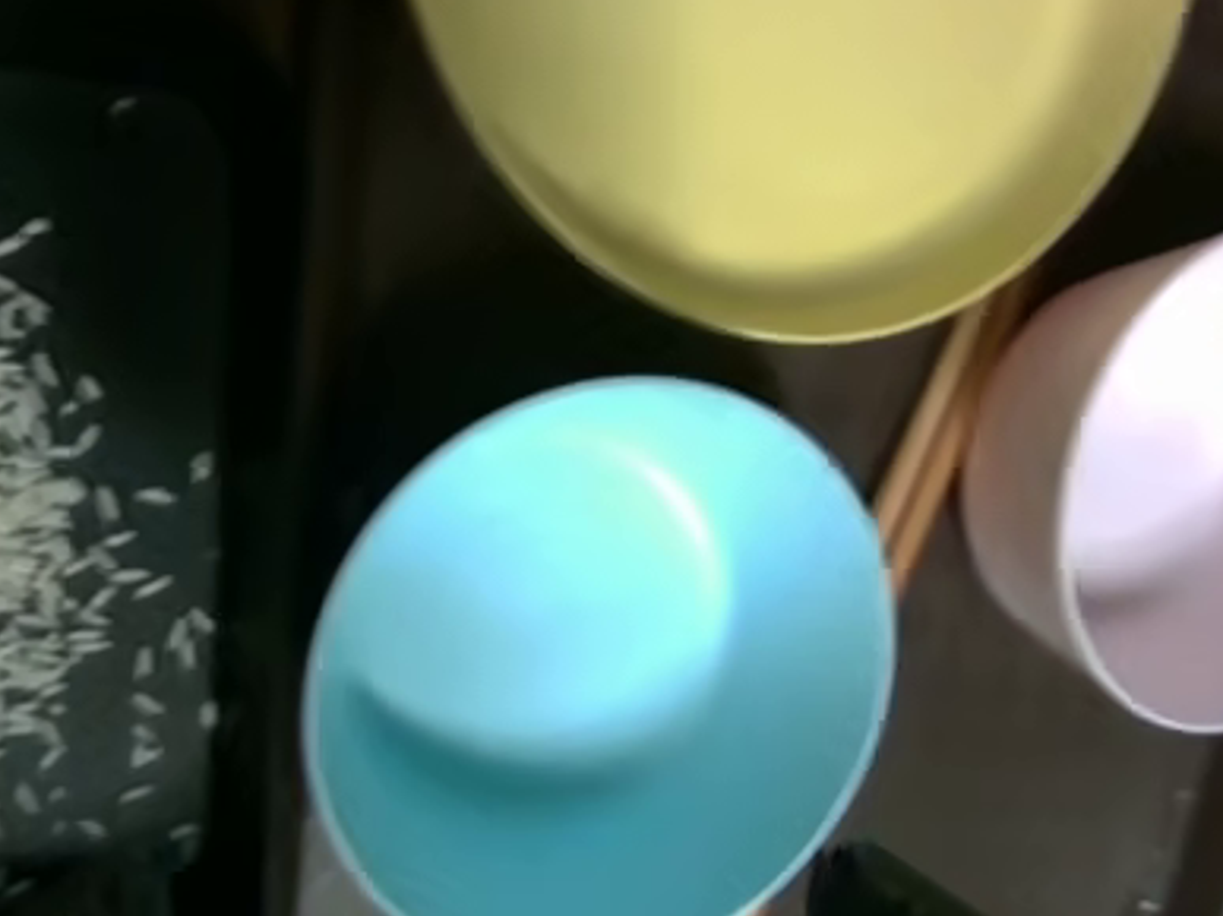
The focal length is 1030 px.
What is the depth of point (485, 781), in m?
0.24
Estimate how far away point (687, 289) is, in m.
0.22
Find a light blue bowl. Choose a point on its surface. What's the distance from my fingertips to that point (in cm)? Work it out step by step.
Where the fingertips would meet: pixel (472, 896), depth: about 9.5 cm
Light blue bowl: pixel (605, 668), depth: about 24.4 cm
Ahead = object depth - fingertip depth = 24.4 - 9.5 = 14.9 cm
Right of the fingertips: about 3.0 cm
Down from the fingertips: about -0.2 cm
Distance = sqrt(ahead^2 + right^2 + down^2) = sqrt(14.9^2 + 3.0^2 + (-0.2)^2) = 15.2 cm
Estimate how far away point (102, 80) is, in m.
0.19
